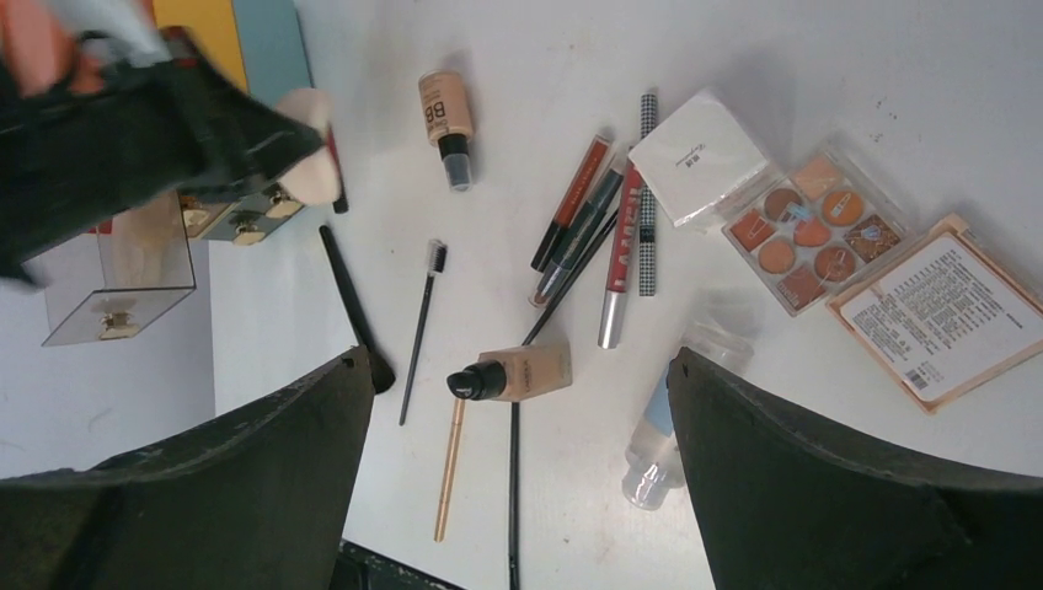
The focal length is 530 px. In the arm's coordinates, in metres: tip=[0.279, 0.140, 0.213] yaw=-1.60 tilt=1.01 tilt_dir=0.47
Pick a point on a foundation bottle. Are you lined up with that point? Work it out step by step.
Foundation bottle: pixel (515, 374)
Where the gripper would land if lowered vertically: (736, 308)
Offset right in the picture ≈ -0.115 m
Offset up in the picture ≈ -0.042 m
Picture right, in the arm's axes = (cos(yaw), sin(yaw)) = (cos(-1.60), sin(-1.60)) = (-0.029, -1.000)
Picture up, in the arm's axes = (-sin(yaw), cos(yaw)) = (1.000, -0.029)
Move = offset right × picture right + offset up × picture up = -0.115 × (-0.029, -1.000) + (-0.042) × (1.000, -0.029) = (-0.039, 0.116) m
Goal = tip + move = (0.279, 0.140) + (-0.039, 0.116) = (0.240, 0.256) m
Length of the move = √((-0.039)² + 0.116²) = 0.122 m
Lined up (within 0.02 m)? 0.122 ≥ 0.02, so no
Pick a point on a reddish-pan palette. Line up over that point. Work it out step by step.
Reddish-pan palette: pixel (816, 230)
Where the gripper would land if lowered vertically: (736, 308)
Offset right in the picture ≈ 0.043 m
Offset up in the picture ≈ 0.044 m
Picture right, in the arm's axes = (cos(yaw), sin(yaw)) = (cos(-1.60), sin(-1.60)) = (-0.029, -1.000)
Picture up, in the arm's axes = (-sin(yaw), cos(yaw)) = (1.000, -0.029)
Move = offset right × picture right + offset up × picture up = 0.043 × (-0.029, -1.000) + 0.044 × (1.000, -0.029) = (0.043, -0.044) m
Goal = tip + move = (0.279, 0.140) + (0.043, -0.044) = (0.322, 0.096) m
Length of the move = √(0.043² + (-0.044)²) = 0.062 m
Lined up before the move (within 0.02 m)? 0.062 ≥ 0.02, so no
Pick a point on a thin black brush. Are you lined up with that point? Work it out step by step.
Thin black brush: pixel (436, 248)
Where the gripper would land if lowered vertically: (736, 308)
Offset right in the picture ≈ -0.252 m
Offset up in the picture ≈ 0.041 m
Picture right, in the arm's axes = (cos(yaw), sin(yaw)) = (cos(-1.60), sin(-1.60)) = (-0.029, -1.000)
Picture up, in the arm's axes = (-sin(yaw), cos(yaw)) = (1.000, -0.029)
Move = offset right × picture right + offset up × picture up = -0.252 × (-0.029, -1.000) + 0.041 × (1.000, -0.029) = (0.048, 0.251) m
Goal = tip + move = (0.279, 0.140) + (0.048, 0.251) = (0.327, 0.391) m
Length of the move = √(0.048² + 0.251²) = 0.256 m
Lined up (within 0.02 m)? 0.256 ≥ 0.02, so no
